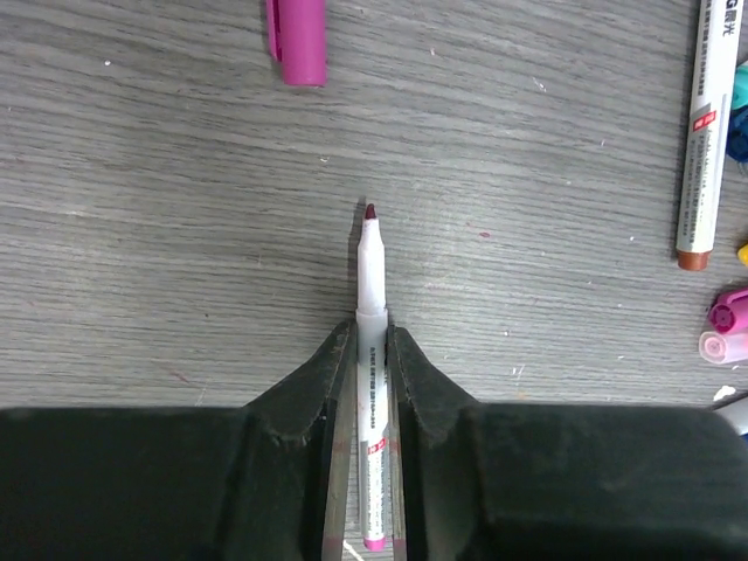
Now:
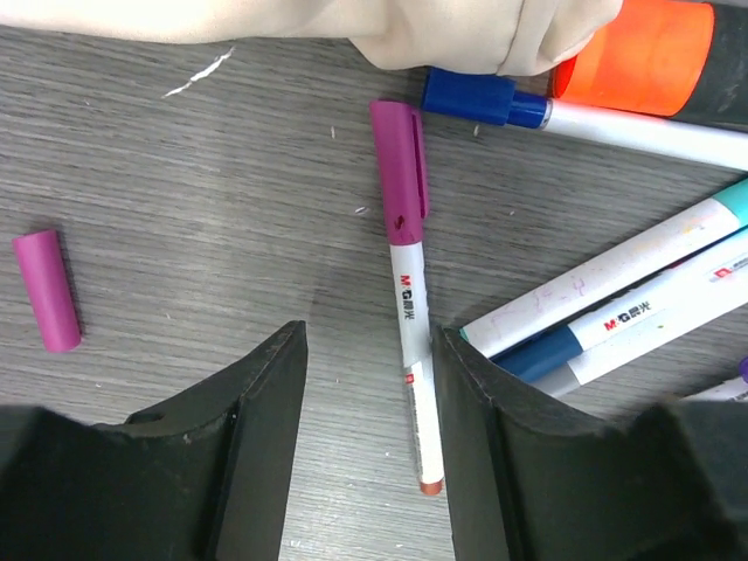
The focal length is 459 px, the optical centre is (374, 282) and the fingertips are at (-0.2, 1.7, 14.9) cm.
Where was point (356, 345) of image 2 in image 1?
[628, 95]
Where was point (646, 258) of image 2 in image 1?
out of view
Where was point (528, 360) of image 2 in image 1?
out of view
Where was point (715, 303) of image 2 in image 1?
out of view
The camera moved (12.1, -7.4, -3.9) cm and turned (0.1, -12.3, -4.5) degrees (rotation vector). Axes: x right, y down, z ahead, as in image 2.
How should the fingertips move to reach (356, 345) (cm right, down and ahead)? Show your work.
Match in image 1: (628, 95)
Lens distortion: small
Corrected for the turn = (628, 95) rotated by (-0.1, 12.3, 4.5) degrees = (794, 93)
Shift in x = 794 - 356 = 438 px
Pixels from centre = 794 - 374 = 420 px
Depth = (focal length × move right - pixels from centre × move ahead) / shift = (459 × 12.1 - 420 × (-3.9)) / 438 = (5553.9 - (-1638)) / 438 = 7191.9 / 438 = 16.4 cm
Right of the camera = (x - centre x) × depth / focal length = (356 - 374) × 16.4 / 459 = -0.6 cm
Down from the camera = (y - centre y) × depth / focal length = (345 - 282) × 16.4 / 459 = 2.3 cm
Offset = (right, down, depth) - fingertips = (-0.6, 2.3, 16.4) - (-0.2, 1.7, 14.9) = (-0.4, 0.6, 1.5) cm
Between the fingers? maybe
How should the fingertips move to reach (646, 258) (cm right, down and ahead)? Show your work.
Match in image 1: out of view, so can't triangulate
Estimated depth ≈ 14.0 cm
Right of the camera = (x - centre x) × depth / focal length = (646 - 374) × 14.0 / 459 = 8.3 cm
Down from the camera = (y - centre y) × depth / focal length = (258 - 282) × 14.0 / 459 = -0.7 cm
Offset = (right, down, depth) - fingertips = (8.3, -0.7, 14.0) - (-0.2, 1.7, 14.9) = (8.5, -2.4, -0.9) cm
Between the fingers? no
